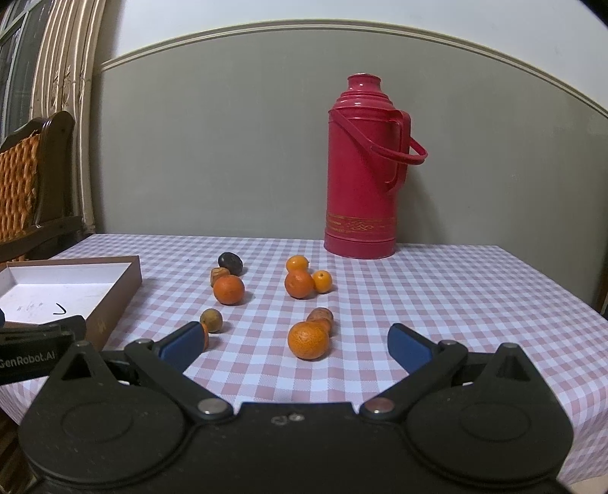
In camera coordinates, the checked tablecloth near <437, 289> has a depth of 0.395 m.
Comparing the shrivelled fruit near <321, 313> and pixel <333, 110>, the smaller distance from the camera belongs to the shrivelled fruit near <321, 313>.
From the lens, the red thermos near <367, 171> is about 0.474 m away.
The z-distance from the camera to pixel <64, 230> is 0.582 m.
